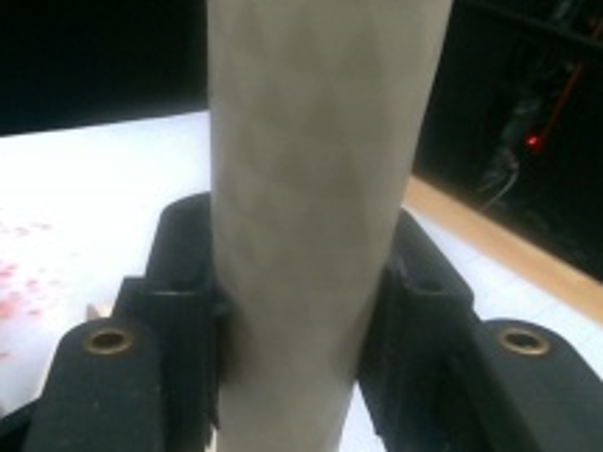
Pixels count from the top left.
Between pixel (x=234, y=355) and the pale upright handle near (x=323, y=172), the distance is 3.4cm.
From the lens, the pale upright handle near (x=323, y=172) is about 6.8cm away.
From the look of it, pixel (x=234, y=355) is 8.8cm from the camera.
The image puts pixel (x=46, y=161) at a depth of 42.4cm.
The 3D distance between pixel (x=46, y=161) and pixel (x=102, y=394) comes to 40.3cm.
